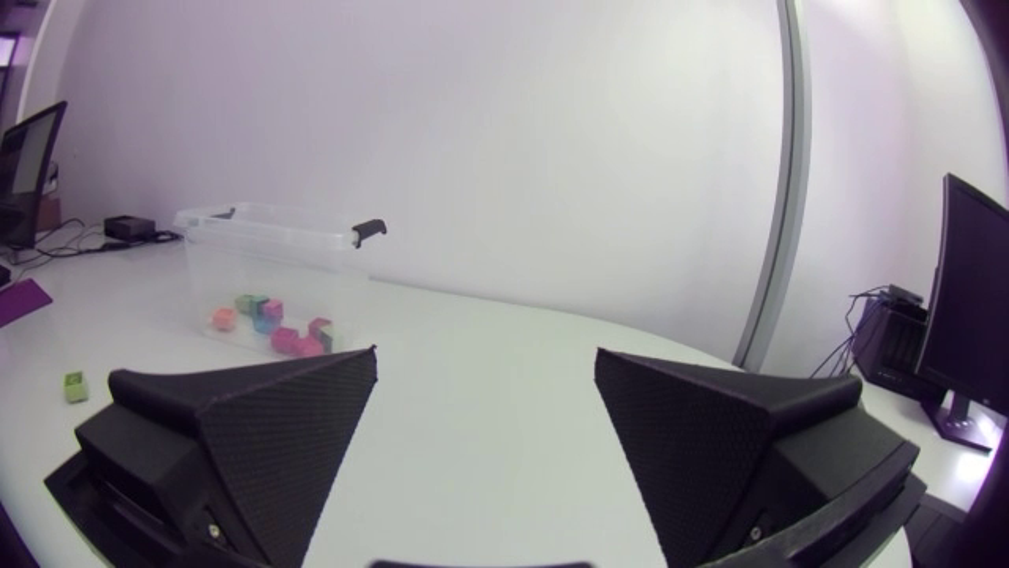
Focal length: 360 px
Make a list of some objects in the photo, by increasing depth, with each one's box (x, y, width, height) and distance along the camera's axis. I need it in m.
- clear plastic bin: [175, 202, 211, 155]; 0.373 m
- pink block: [262, 298, 22, 22]; 0.385 m
- pink block: [211, 308, 25, 23]; 0.391 m
- blue block: [254, 316, 27, 18]; 0.392 m
- pink block: [270, 327, 30, 28]; 0.398 m
- pink block: [295, 336, 28, 21]; 0.400 m

